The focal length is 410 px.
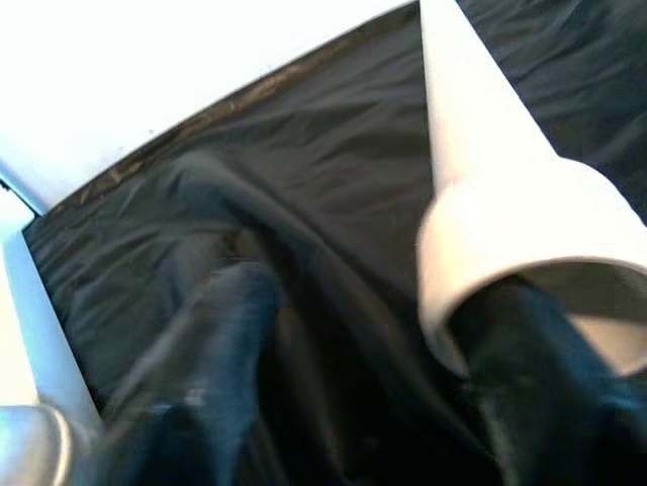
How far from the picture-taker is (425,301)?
83 mm

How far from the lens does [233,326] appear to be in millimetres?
72

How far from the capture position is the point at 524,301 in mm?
67

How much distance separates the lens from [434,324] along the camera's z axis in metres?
0.08

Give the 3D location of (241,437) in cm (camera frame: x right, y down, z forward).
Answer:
(-1.5, 3.5, 7.1)

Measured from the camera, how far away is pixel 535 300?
0.222 ft

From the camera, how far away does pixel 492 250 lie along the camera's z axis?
7.1 centimetres

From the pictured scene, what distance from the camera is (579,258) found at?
0.224 ft

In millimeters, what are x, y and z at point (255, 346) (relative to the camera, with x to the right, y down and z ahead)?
(-13, 21, 78)

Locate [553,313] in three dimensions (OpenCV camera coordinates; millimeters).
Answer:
(38, 12, 66)

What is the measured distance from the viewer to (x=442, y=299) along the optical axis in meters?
0.08

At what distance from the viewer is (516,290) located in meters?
0.07
